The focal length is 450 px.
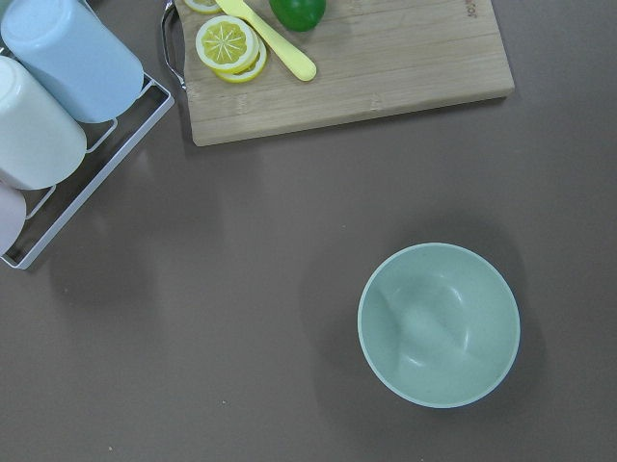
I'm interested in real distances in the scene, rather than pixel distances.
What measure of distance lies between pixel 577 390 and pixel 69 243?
19.85 inches

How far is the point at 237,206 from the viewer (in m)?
0.44

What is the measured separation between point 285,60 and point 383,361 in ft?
0.99

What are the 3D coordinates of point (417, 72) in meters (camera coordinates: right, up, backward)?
(0.109, 0.162, -0.451)

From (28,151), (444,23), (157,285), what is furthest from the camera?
(444,23)

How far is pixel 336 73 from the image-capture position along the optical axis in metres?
0.45

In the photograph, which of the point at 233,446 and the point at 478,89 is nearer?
the point at 233,446

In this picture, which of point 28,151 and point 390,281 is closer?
point 28,151

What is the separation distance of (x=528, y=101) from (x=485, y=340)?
25.0 cm

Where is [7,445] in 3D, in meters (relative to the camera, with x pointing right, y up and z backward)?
(-0.276, -0.194, -0.406)

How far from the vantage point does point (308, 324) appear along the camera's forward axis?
42.7 centimetres

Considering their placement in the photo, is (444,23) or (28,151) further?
(444,23)

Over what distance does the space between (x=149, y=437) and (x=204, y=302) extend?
13.0 cm

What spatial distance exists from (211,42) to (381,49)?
16.9 centimetres

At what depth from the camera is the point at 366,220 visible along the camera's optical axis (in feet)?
1.46

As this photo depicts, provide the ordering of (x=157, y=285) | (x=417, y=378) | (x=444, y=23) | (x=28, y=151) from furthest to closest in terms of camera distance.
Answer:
(x=444, y=23), (x=157, y=285), (x=417, y=378), (x=28, y=151)

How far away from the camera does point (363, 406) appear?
417 mm

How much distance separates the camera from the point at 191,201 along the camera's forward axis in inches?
17.52

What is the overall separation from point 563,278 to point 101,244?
0.45 meters

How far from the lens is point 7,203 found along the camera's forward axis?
0.34 metres

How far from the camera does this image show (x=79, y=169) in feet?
1.46

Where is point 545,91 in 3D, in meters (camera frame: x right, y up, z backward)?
(0.245, 0.147, -0.464)

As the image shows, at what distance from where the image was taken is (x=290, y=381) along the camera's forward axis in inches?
16.44
